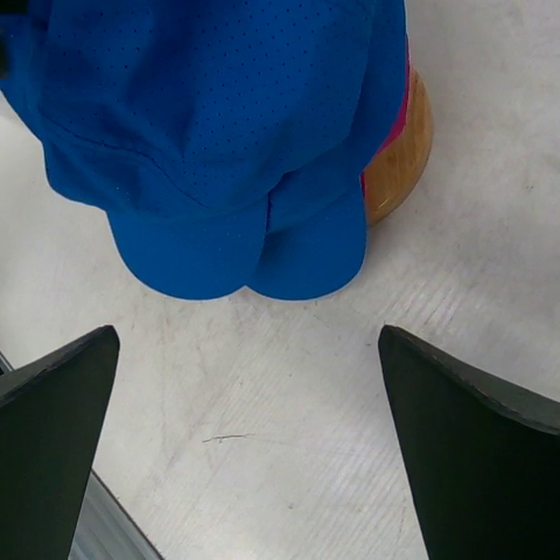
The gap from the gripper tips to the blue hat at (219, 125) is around 0.079 meters.
